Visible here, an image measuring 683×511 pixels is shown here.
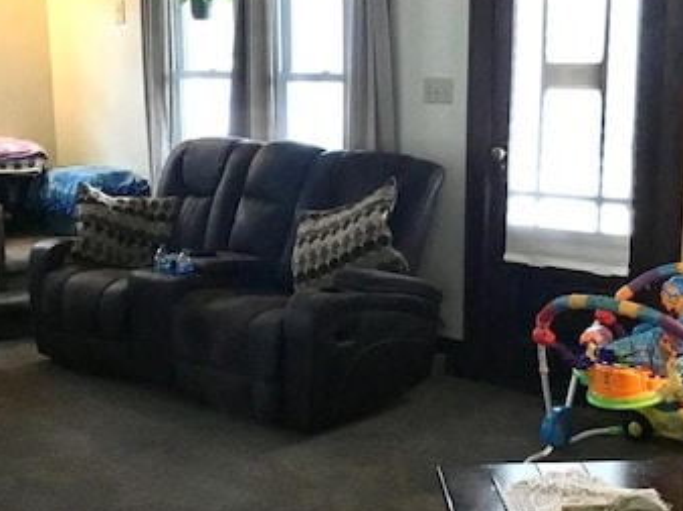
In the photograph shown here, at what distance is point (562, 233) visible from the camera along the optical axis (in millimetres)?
4491

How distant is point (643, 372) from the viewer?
364 cm

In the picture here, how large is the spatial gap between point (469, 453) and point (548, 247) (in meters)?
1.06

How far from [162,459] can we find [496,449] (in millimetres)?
1195

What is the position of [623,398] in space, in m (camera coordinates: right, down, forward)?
(0.94, 0.48, 3.61)

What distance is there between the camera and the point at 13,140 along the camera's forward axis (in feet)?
22.0

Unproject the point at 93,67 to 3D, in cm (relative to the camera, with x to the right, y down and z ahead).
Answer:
(-152, -116, 683)

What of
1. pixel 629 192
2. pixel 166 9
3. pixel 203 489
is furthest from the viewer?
pixel 166 9

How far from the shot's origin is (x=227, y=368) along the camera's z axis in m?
4.25

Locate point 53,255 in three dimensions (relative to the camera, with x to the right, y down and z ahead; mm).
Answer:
(-1319, 1, 5075)

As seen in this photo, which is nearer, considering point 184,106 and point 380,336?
point 380,336

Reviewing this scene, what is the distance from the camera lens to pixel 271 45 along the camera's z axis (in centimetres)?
557

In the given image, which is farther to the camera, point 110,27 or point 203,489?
point 110,27

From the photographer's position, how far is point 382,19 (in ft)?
16.3

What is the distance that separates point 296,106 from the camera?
5.60 meters

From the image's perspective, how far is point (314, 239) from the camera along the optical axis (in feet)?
14.9

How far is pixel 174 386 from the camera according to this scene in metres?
4.59

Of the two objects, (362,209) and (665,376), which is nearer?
(665,376)

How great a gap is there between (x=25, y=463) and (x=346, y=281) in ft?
4.44

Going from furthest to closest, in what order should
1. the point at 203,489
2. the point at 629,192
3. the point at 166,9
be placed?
the point at 166,9 → the point at 629,192 → the point at 203,489

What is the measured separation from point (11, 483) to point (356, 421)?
4.29 feet

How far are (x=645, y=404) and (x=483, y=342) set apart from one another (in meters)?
1.27

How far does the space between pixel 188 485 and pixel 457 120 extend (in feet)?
6.82
